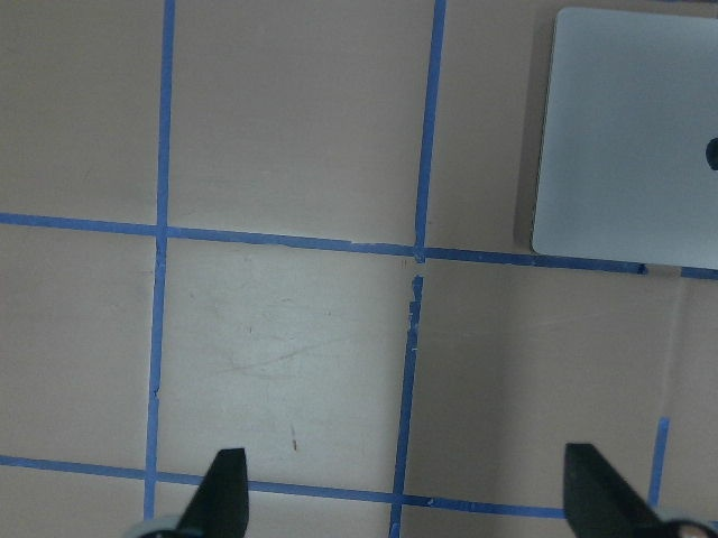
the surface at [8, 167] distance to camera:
49 centimetres
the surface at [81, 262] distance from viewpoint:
49 centimetres
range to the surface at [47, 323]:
50 centimetres
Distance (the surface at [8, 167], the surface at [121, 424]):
27 centimetres
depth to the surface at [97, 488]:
51 centimetres
